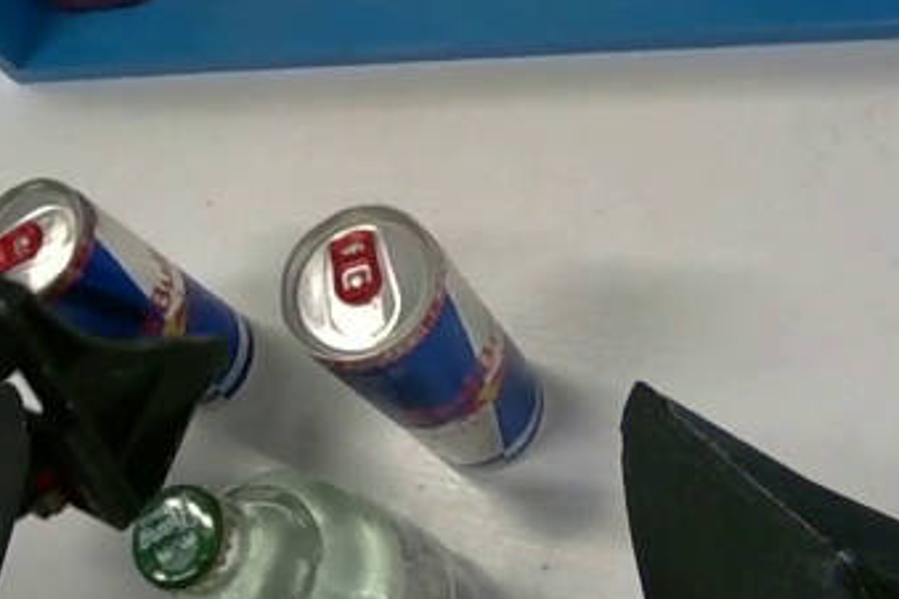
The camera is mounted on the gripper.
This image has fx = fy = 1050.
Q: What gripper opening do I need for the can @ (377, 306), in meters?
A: 0.047 m wide.
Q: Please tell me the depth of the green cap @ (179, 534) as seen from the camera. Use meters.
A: Maybe 0.263 m.
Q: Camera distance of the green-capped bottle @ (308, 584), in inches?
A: 11.2 in or so.
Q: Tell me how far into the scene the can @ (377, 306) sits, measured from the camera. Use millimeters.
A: About 310 mm from the camera.
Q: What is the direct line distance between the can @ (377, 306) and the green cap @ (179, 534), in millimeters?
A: They're about 90 mm apart.
